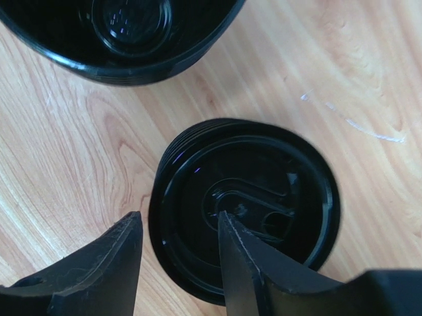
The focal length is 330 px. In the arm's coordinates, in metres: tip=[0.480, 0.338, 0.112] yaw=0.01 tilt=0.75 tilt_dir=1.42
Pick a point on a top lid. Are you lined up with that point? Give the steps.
Top lid: pixel (257, 202)
Going straight down, the gripper lands at: (178, 216)
Error right in the image: about 0.041 m
Error up in the image: about 0.005 m
Image right, in the arm's axes = (cos(yaw), sin(yaw)) = (cos(0.01), sin(0.01)) = (1.000, 0.010)
Image up, in the arm's axes = (-sin(yaw), cos(yaw)) = (-0.010, 1.000)
Move = error right * image right + error up * image up = 0.041 * (1.000, 0.010) + 0.005 * (-0.010, 1.000) = (0.041, 0.005) m
New position = tip + move = (0.480, 0.338) + (0.041, 0.005) = (0.521, 0.343) m
Distance to move = sqrt(0.041^2 + 0.005^2) = 0.041 m
Lined up (within 0.02 m)? 0.041 >= 0.02, so no
